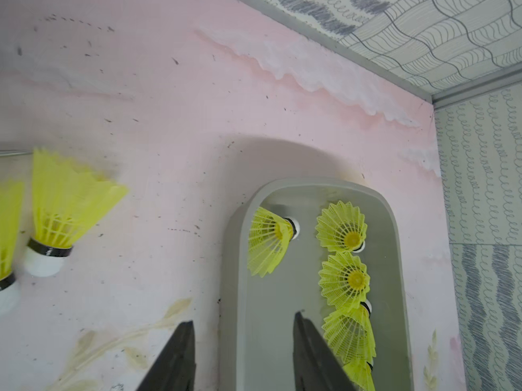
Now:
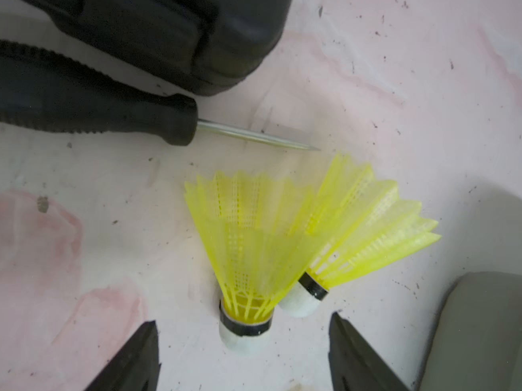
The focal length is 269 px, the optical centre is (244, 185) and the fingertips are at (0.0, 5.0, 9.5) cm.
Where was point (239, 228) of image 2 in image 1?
out of view
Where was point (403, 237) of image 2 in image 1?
[95, 197]
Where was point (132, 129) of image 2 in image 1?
out of view
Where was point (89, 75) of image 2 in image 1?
out of view
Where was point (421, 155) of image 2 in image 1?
[166, 131]
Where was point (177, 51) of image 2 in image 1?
out of view
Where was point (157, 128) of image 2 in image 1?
out of view
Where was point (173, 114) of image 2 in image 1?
out of view
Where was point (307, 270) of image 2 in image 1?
[34, 238]
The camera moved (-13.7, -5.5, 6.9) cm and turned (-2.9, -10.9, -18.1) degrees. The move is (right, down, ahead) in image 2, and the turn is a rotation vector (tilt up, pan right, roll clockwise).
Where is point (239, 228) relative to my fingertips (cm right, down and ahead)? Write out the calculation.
In image 1: out of view, so can't triangulate
Depth ~ 11.5 cm
Right of the camera = (x - centre x) * depth / focal length = (239 - 244) * 11.5 / 269 = -0.2 cm
Down from the camera = (y - centre y) * depth / focal length = (228 - 185) * 11.5 / 269 = 1.8 cm
From the fingertips = (right, down, depth) - fingertips = (-0.2, 1.8, 11.5) - (0.0, 5.0, 9.5) = (-0.2, -3.2, 2.0) cm
Between the fingers? no
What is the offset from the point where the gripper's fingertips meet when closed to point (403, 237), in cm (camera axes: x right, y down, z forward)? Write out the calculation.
In image 1: (95, 197)
Lens distortion: small
Corrected for the turn = (95, 197) rotated by (2.9, 10.9, 18.1) degrees = (160, 147)
Shift in x = 160 - 403 = -243 px
Pixels from centre = 160 - 244 = -84 px
Depth = (focal length * move right - pixels from centre * move ahead) / shift = (269 * (-13.7) - (-84) * 6.9) / (-243) = (-3685.3 - (-579.6)) / (-243) = -3105.7 / (-243) = 12.8 cm
Right of the camera ~ 7.6 cm
Down from the camera ~ 2.3 cm
From the fingertips = (right, down, depth) - fingertips = (7.6, 2.3, 12.8) - (0.0, 5.0, 9.5) = (7.6, -2.7, 3.3) cm
Between the fingers? no
